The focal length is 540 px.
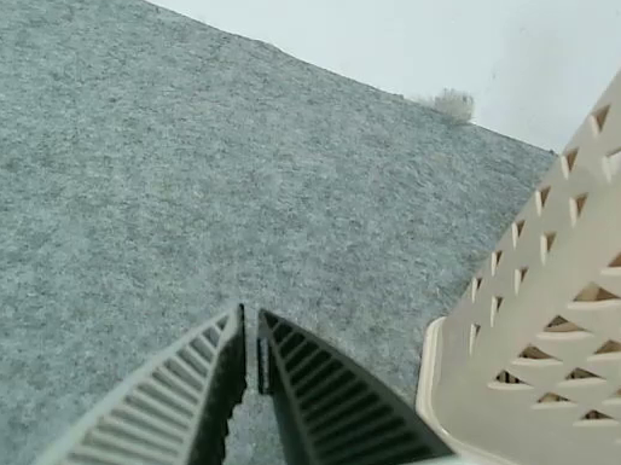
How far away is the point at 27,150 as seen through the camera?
0.915 ft

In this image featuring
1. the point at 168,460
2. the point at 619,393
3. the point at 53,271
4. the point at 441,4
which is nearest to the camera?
the point at 168,460

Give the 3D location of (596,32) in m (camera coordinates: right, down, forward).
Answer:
(0.187, -0.131, 0.359)

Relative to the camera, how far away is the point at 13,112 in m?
0.295

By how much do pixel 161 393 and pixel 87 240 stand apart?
0.573 ft

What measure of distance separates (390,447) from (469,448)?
159 mm

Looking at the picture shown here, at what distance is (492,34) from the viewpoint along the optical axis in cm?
37.5

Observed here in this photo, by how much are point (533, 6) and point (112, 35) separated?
28.0 centimetres

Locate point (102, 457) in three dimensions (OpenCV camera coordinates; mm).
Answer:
(-31, 33, 80)

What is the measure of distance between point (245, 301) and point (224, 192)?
73 millimetres

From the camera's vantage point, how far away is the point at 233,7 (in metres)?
0.402

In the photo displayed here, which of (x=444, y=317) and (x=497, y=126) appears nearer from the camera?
(x=444, y=317)

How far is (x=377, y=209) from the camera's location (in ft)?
1.051

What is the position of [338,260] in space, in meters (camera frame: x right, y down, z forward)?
(0.015, 0.014, 0.284)

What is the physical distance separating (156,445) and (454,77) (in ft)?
1.219

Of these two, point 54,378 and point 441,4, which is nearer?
point 54,378

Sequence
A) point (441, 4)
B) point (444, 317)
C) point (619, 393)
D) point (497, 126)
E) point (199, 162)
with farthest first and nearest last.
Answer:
1. point (497, 126)
2. point (441, 4)
3. point (199, 162)
4. point (444, 317)
5. point (619, 393)

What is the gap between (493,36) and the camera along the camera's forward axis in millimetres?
376

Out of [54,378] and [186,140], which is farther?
[186,140]

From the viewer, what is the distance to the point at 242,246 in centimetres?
27.3

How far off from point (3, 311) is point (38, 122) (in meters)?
0.123

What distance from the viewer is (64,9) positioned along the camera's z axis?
0.377 m

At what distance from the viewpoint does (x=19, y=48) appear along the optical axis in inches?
13.15
